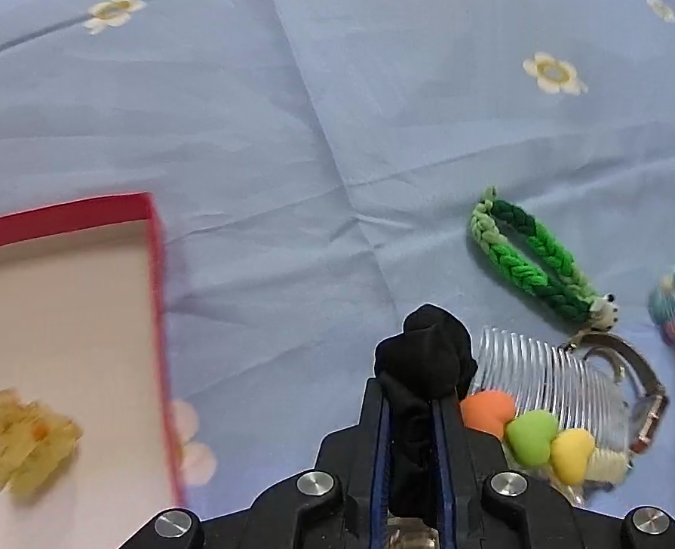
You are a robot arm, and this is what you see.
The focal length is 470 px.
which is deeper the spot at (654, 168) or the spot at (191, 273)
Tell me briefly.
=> It would be the spot at (654, 168).
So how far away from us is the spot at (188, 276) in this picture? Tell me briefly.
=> Roughly 0.198 metres from the viewpoint.
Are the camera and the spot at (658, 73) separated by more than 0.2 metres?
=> Yes.
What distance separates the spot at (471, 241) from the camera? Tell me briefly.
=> Depth: 0.219 metres.
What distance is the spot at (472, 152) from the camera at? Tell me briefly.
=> Its depth is about 0.244 metres.
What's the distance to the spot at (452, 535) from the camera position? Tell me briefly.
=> Roughly 0.065 metres from the viewpoint.
